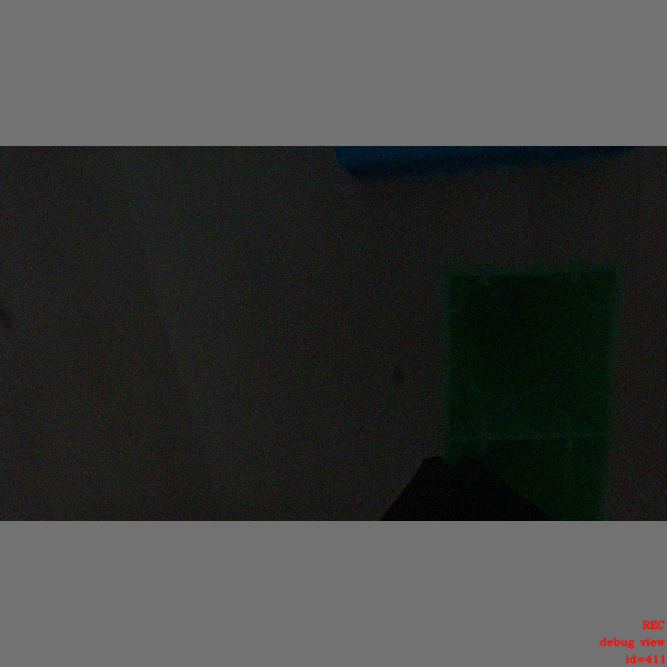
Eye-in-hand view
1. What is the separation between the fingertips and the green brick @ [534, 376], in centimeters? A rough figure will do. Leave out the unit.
3
